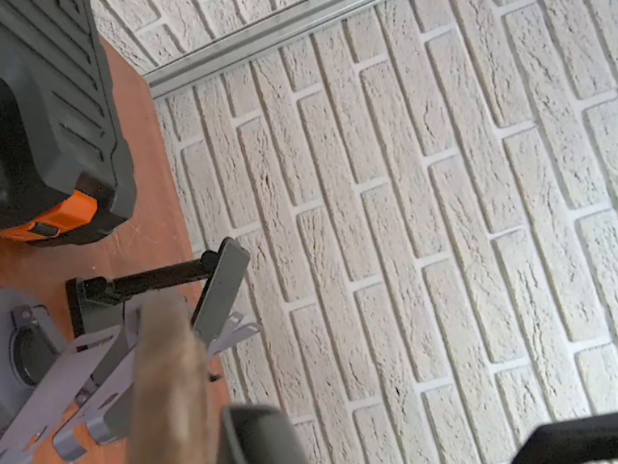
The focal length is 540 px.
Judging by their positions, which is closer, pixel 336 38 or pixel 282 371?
pixel 282 371

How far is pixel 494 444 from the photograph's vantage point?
733 mm

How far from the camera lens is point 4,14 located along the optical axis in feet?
0.778

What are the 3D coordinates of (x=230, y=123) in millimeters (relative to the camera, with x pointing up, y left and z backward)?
(148, 125, -816)

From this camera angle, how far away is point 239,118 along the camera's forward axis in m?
0.815

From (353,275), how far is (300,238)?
0.288 ft

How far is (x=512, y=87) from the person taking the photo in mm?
790

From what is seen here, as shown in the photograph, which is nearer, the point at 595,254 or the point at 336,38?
the point at 595,254

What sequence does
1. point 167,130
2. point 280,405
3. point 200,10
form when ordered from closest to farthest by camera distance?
1. point 200,10
2. point 280,405
3. point 167,130

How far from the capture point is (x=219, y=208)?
0.801 metres

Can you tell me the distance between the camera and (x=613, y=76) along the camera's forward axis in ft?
2.555

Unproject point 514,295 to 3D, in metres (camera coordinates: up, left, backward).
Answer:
(-0.079, -0.247, -0.755)

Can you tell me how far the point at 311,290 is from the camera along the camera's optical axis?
30.67 inches

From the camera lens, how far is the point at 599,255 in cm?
75.2

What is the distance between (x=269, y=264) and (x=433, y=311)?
22.5 cm

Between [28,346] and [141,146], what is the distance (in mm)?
390

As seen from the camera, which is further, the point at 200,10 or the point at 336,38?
the point at 336,38

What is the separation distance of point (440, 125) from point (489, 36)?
12.4cm

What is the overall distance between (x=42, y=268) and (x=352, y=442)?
1.733ft

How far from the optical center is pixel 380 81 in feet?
2.649

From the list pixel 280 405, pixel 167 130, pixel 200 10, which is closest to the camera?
pixel 200 10

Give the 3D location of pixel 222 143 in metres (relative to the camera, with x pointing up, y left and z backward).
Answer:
(0.121, 0.137, -0.812)

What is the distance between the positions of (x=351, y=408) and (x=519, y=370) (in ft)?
0.691
